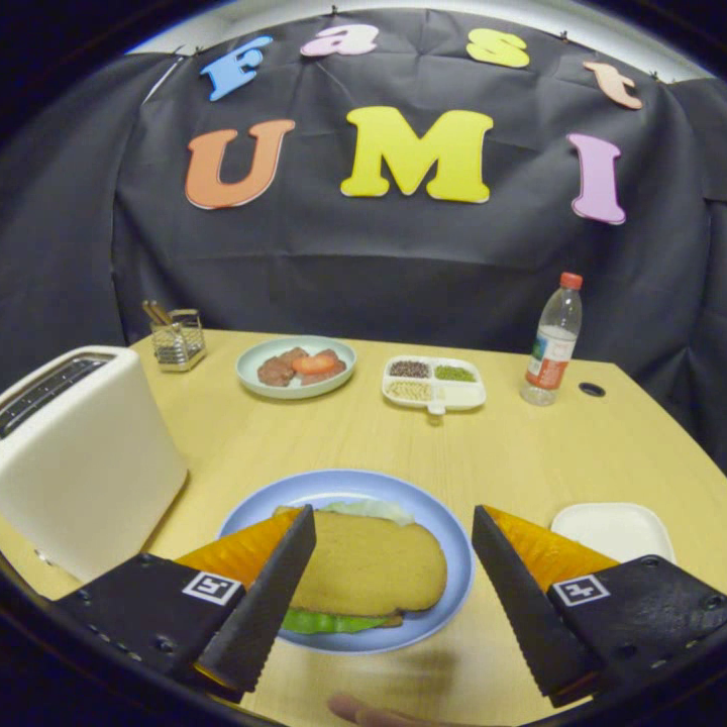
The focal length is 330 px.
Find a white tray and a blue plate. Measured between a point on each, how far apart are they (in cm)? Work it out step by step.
White tray: pixel (454, 395), depth ≈ 48.4 cm
Blue plate: pixel (320, 488), depth ≈ 28.2 cm
Gap in the image plane ≈ 17.5 cm
Depth gap = 48.4 - 28.2 = 20.2 cm
Total distance = √(gap in the image plane² + depth gap²) = √(17.5² + 20.2²) = 26.7 cm
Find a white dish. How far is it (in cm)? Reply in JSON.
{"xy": [315, 344], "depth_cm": 59.7}
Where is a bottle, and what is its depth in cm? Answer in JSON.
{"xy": [562, 314], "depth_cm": 43.0}
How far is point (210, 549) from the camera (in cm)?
8.5
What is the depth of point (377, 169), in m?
0.624
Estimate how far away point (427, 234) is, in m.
0.698
